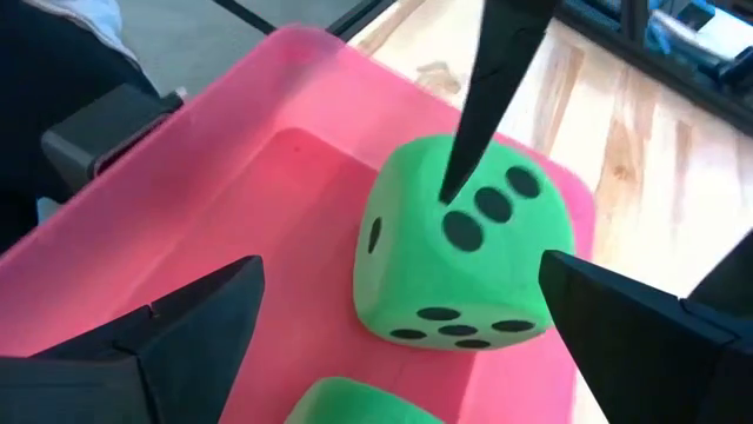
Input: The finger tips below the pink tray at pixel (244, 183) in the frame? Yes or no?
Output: Yes.
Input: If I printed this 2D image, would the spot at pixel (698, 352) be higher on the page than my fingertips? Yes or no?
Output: No.
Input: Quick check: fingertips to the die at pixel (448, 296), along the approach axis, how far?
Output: Estimated 2.1 cm.
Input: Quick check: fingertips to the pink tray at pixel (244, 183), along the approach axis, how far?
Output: Estimated 11.4 cm.
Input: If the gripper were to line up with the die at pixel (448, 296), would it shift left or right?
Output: Hmm, right.
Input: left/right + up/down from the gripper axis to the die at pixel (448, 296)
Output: You'd move 1.6 cm right and 2.0 cm down.
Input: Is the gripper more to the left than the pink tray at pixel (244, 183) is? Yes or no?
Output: no
